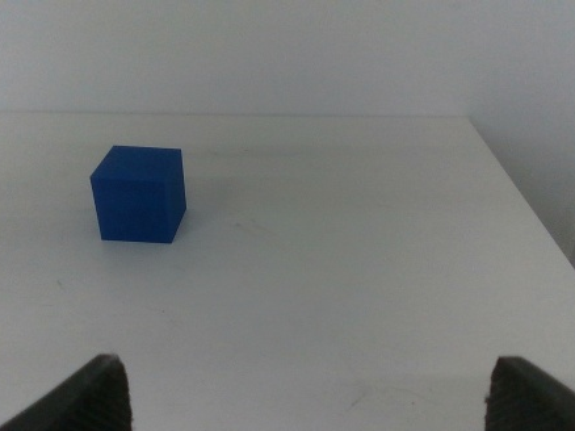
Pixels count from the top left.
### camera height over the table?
25 cm

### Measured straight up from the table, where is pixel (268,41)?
8 cm

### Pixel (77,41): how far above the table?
7 cm

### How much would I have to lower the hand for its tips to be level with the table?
16 cm

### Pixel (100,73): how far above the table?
4 cm

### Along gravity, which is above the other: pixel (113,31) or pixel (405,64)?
pixel (113,31)

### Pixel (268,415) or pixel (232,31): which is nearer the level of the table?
pixel (268,415)

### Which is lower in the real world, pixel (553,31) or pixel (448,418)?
pixel (448,418)

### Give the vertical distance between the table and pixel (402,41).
8 cm

